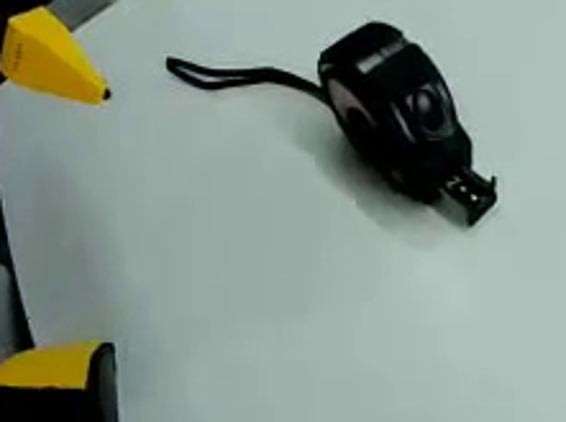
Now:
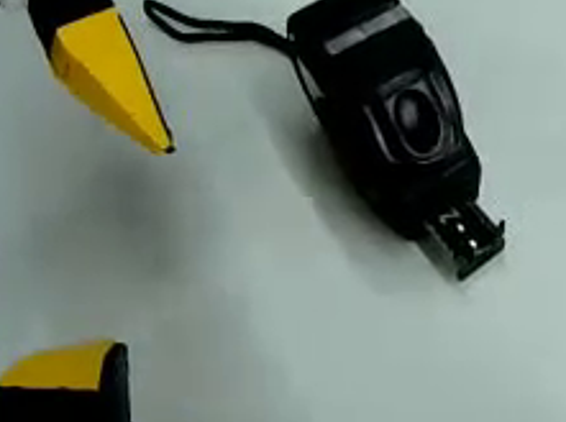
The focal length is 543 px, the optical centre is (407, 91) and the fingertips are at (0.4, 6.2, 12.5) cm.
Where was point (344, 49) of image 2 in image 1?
[372, 68]
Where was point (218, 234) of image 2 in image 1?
[272, 228]
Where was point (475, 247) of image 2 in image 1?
[476, 200]
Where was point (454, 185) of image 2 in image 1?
[455, 158]
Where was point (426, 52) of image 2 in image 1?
[427, 65]
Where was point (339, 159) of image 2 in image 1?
[361, 156]
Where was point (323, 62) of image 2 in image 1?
[357, 79]
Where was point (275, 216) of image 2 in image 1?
[316, 206]
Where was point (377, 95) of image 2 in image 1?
[399, 95]
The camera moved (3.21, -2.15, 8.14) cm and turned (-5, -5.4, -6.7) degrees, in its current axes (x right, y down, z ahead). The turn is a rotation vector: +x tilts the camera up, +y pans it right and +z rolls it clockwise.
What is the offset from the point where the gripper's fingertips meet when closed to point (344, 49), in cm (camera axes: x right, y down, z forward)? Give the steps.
Match in image 1: (372, 68)
Lens distortion: small
Without the rotation = (372, 68) rotated by (5, 5.4, 6.7) degrees = (429, 19)
Shift in x = 429 - 344 = 85 px
Pixels from centre = 429 - 407 = 22 px
Depth = (focal length * move right - pixels from centre * move ahead) / shift = (543 * 3.21 - 22 * 8.14) / 85 = (1743.03 - 179.08) / 85 = 1563.95 / 85 = 18.4 cm
Right of the camera = (x - centre x) * depth / focal length = (344 - 407) * 18.4 / 543 = -2.1 cm
Down from the camera = (y - centre y) * depth / focal length = (49 - 91) * 18.4 / 543 = -1.4 cm
Offset = (right, down, depth) - fingertips = (-2.1, -1.4, 18.4) - (0.4, 6.2, 12.5) = (-2.5, -7.6, 5.9) cm
Between the fingers? no
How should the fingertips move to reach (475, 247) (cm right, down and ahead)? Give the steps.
Match in image 1: (476, 200)
Lens distortion: small
Without the rotation = (476, 200) rotated by (5, 5.4, 6.7) degrees = (517, 163)
Shift in y = 163 - 247 = -84 px
Pixels from centre = 163 - 91 = 72 px
Depth = (focal length * move down - pixels from centre * move ahead) / shift = (543 * (-2.15) - 72 * 8.14) / (-84) = (-1167.45 - 586.08) / (-84) = -1753.53 / (-84) = 20.9 cm
Right of the camera: about 2.7 cm
Down from the camera: about 6.2 cm
Offset = (right, down, depth) - fingertips = (2.7, 6.2, 20.9) - (0.4, 6.2, 12.5) = (2.3, 0.0, 8.4) cm
Between the fingers? no
